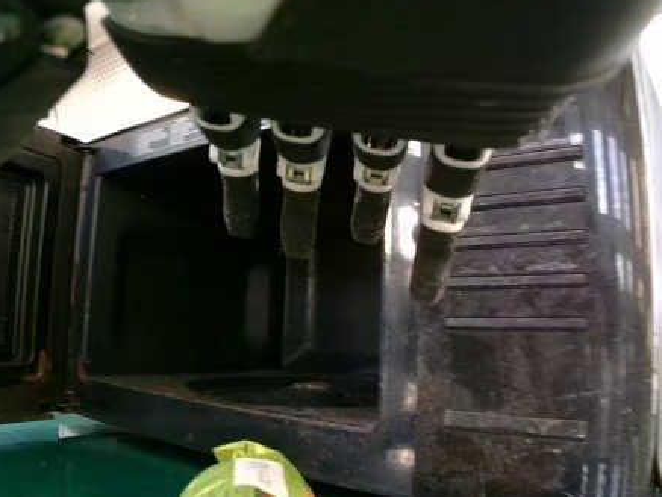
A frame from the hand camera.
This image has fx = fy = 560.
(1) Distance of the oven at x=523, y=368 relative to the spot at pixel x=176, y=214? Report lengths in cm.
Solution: 37.4 centimetres.
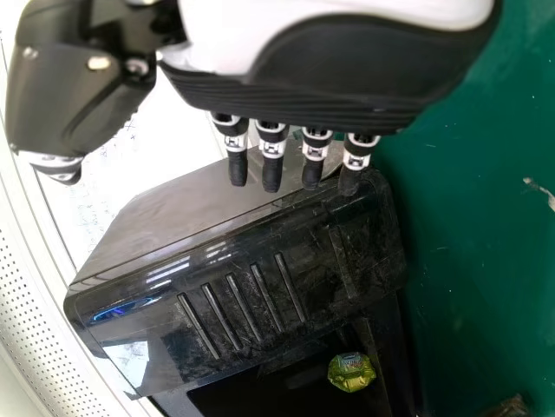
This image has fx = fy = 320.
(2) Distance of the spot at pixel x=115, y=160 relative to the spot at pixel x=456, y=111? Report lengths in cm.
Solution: 75.8 centimetres.
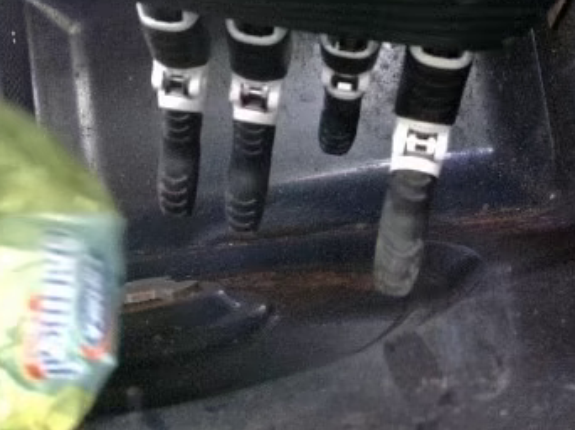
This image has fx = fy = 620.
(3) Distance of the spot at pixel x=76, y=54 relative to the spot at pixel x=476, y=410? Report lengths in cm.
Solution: 32.2 centimetres.
